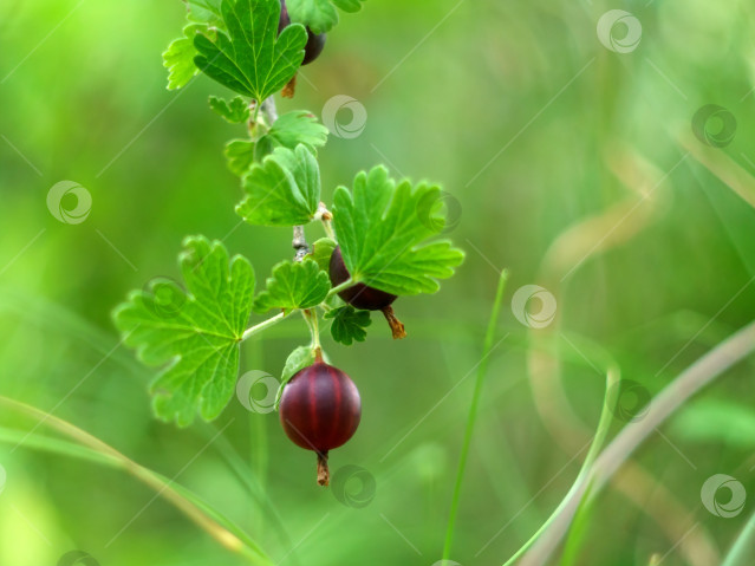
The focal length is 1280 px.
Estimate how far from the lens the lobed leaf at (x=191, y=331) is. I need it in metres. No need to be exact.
0.24m
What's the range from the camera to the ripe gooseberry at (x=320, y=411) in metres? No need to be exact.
0.23m
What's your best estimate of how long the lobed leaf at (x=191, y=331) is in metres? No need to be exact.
0.03m
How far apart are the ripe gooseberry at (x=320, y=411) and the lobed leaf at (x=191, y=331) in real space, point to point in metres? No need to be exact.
0.03m
